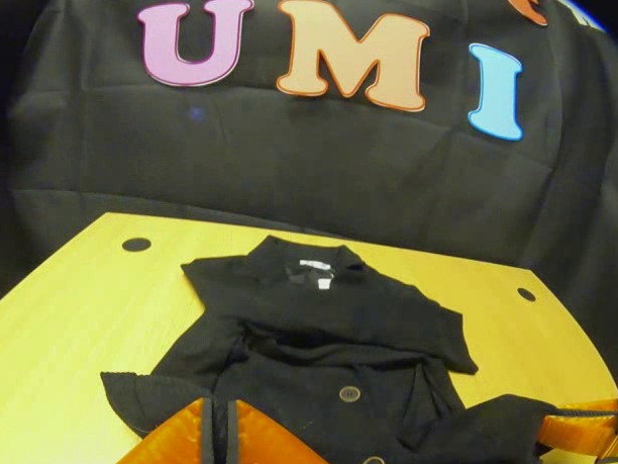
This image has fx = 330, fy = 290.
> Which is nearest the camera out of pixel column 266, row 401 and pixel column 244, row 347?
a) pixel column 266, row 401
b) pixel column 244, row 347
a) pixel column 266, row 401
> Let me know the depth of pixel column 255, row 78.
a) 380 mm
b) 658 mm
b) 658 mm
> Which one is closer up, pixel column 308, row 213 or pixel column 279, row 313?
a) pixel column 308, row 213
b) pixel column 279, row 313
b) pixel column 279, row 313
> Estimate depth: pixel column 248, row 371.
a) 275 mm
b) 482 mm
a) 275 mm
